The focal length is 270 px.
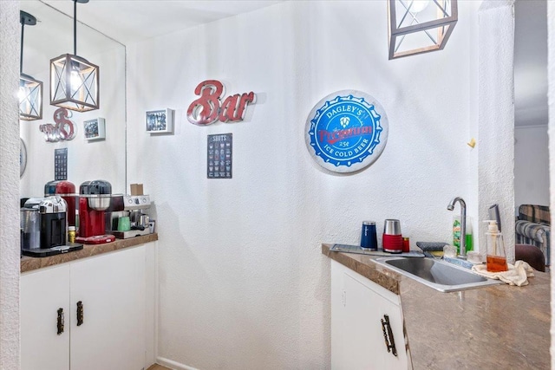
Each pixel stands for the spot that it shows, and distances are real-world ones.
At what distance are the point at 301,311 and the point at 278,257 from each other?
1.28 ft

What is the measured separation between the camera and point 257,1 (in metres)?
1.96

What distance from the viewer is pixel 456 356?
59 centimetres

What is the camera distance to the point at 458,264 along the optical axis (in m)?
1.33

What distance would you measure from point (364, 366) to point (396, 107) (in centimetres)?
146

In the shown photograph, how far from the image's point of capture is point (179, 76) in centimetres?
230

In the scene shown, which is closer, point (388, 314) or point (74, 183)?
point (388, 314)

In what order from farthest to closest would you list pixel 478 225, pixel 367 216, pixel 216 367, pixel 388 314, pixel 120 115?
pixel 120 115, pixel 216 367, pixel 367 216, pixel 478 225, pixel 388 314

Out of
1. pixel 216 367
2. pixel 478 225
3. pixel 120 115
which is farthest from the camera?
pixel 120 115

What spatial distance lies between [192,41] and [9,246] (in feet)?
6.92

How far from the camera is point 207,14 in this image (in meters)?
2.10

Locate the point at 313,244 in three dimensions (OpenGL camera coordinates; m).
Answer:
(0.25, -0.41, -1.87)

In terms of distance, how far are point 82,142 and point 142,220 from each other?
84 cm

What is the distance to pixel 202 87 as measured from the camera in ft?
7.17

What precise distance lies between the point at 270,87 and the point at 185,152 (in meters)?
0.88

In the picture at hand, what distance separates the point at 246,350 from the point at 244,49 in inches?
89.3

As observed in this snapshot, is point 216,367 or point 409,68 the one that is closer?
point 409,68

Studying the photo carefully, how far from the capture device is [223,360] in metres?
2.07

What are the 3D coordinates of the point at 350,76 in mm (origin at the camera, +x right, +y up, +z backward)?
(486, 719, -1798)

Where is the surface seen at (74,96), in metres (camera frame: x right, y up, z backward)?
(-1.32, 0.57, -1.76)

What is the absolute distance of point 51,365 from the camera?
5.07 feet

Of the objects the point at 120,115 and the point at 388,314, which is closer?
the point at 388,314

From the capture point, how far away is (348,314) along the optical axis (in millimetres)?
1540
